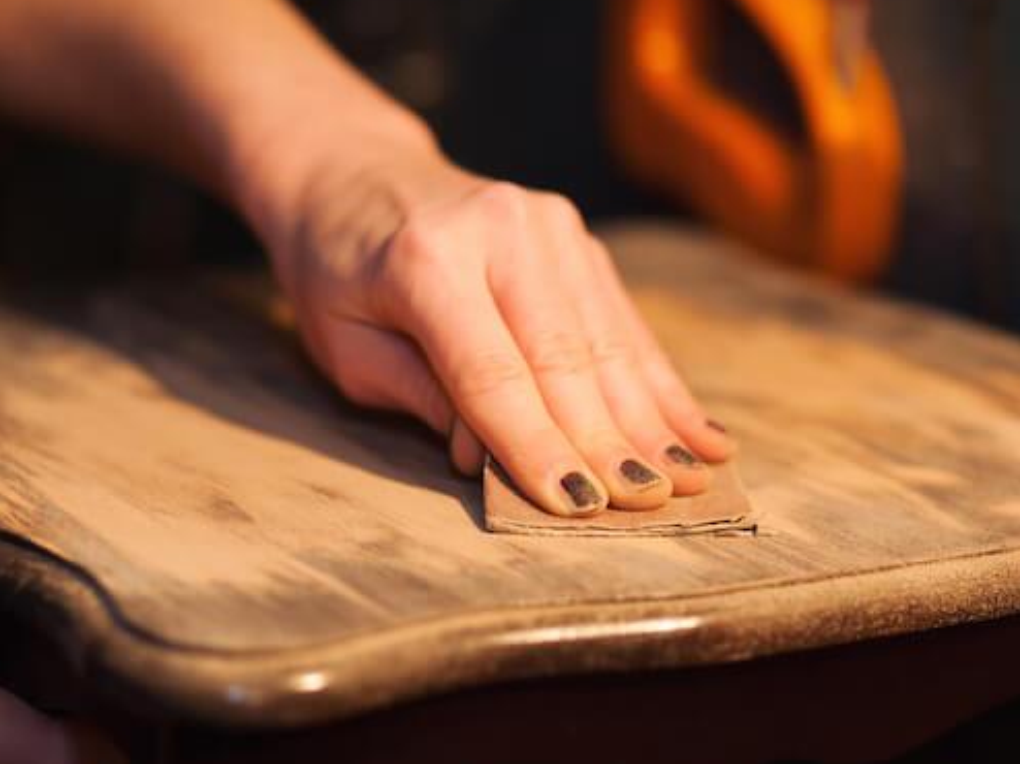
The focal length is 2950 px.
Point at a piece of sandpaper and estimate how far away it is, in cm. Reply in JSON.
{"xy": [610, 521], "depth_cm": 99.2}
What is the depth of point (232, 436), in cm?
107.9
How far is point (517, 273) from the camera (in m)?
1.058
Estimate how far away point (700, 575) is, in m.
0.954
